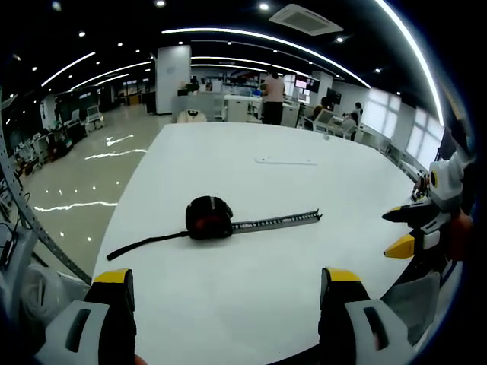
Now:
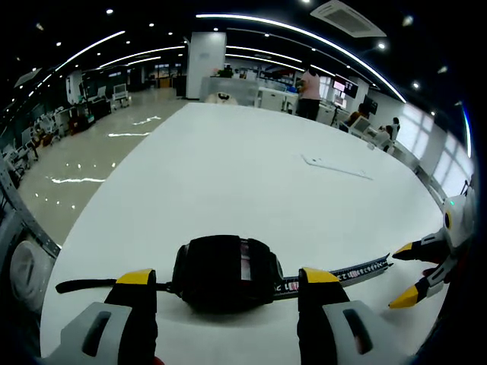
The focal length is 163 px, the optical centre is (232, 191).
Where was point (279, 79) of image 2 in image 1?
[244, 83]
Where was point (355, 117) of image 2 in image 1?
[318, 111]
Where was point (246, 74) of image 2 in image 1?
[212, 84]
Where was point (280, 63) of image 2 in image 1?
[244, 67]
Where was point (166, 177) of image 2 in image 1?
[166, 183]
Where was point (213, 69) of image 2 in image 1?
[180, 82]
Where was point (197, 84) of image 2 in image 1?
[166, 98]
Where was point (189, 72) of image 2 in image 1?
[157, 88]
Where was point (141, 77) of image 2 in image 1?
[110, 96]
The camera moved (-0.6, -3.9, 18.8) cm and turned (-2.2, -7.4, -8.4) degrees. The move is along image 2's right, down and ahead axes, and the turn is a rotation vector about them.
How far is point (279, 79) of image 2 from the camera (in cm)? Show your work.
In image 1: (244, 83)
Lens distortion: too large to triangulate
Depth by eye: about 478.5 cm
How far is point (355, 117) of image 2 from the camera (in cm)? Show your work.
In image 1: (318, 111)
Lens distortion: too large to triangulate
Depth by eye: about 209.3 cm
